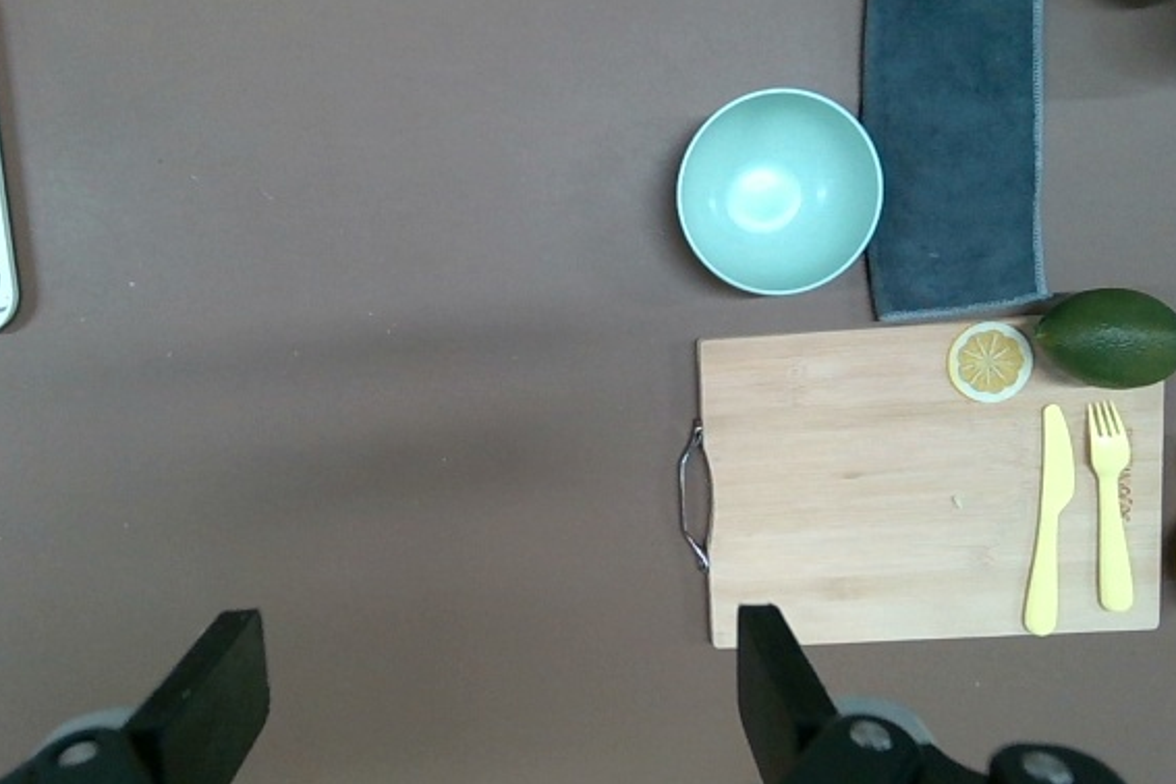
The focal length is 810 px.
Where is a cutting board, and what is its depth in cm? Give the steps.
Pixel: (886, 492)
Endpoints: (712, 491), (1162, 472)
Size in the image = √((1162 − 712)² + (491 − 472)²) = 450 px
Real size ≈ 32.5 cm
Distance from the camera = focal length × real size ÷ size in the image = 810 × 32.5 ÷ 450 = 58.5 cm
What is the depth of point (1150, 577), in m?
0.584
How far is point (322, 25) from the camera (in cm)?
57.2
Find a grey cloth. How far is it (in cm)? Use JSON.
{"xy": [955, 137], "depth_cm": 55.8}
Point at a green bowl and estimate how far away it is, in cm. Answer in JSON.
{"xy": [778, 193], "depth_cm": 56.2}
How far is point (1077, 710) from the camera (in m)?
0.604
